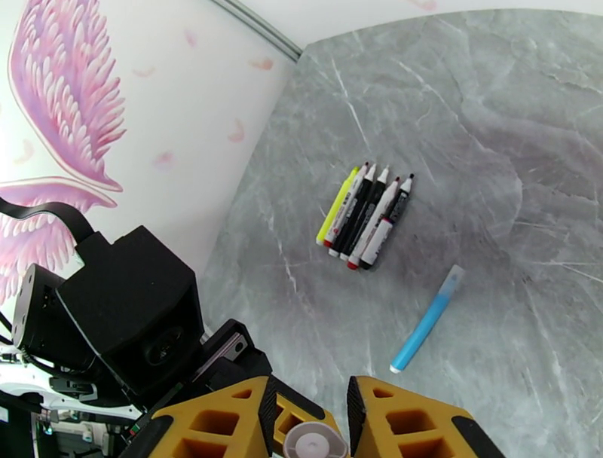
Check whether the distance from the camera to the blue pen at 423,323 is below 20 inches.
Answer:
Yes
Need the closer of the spot at 224,43 and the spot at 370,289 to the camera. Tell me briefly.
Answer:
The spot at 370,289 is closer to the camera.
Depth-wise, how much farther is the spot at 221,15 than the spot at 113,327? I need it in inches. Tell me briefly.
Answer:
The spot at 221,15 is farther by 20.9 inches.
Measure the straight-line distance from the spot at 113,327 to the blue pen at 423,323. I need it in inches. Tell me briefly.
Answer:
They're about 11.9 inches apart.
Could you estimate how far the spot at 296,80 is from the camera? I need it in inches. Tell me briefly.
Answer:
Maybe 26.5 inches.
need distance the spot at 235,275 to the spot at 370,289
I need it in inches. Tell me briefly.
Answer:
Roughly 11.6 inches in a straight line.
Estimate depth: the spot at 235,275. I need it in inches. Tell me briefly.
Answer:
About 23.0 inches.
i need the depth for the spot at 136,58
I need it in inches. Tell me briefly.
Answer:
About 20.4 inches from the camera.
